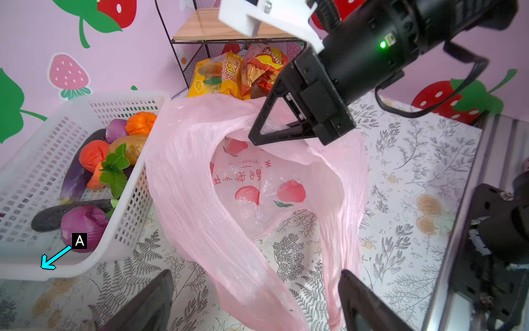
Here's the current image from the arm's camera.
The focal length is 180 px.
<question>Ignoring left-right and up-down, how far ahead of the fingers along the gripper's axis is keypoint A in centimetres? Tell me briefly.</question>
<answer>10.0 centimetres.</answer>
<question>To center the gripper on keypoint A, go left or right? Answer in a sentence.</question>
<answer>Pretty sure it's left.</answer>
